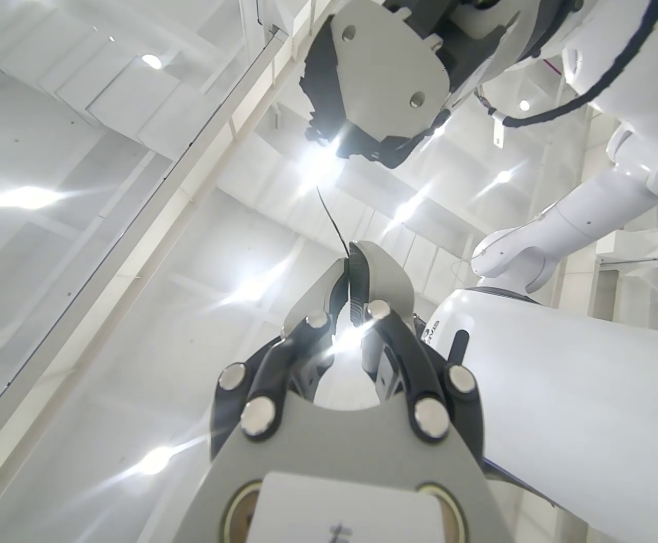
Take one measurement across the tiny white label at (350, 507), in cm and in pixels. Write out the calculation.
Actual size ≈ 3.6 cm
Edge pixels: (256, 507), (439, 507)
Apparent size = 439 - 256 = 183 px
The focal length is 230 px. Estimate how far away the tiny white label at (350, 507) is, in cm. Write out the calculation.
Depth = focal length × actual size / apparent size = 230 × 3.6 / 183 = 4.5 cm
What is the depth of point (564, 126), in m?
5.204
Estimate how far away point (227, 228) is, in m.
4.939
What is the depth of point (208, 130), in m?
4.190
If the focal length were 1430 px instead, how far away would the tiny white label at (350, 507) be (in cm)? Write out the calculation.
Depth = focal length × actual size / apparent size = 1430 × 3.6 / 183 = 28.1 cm
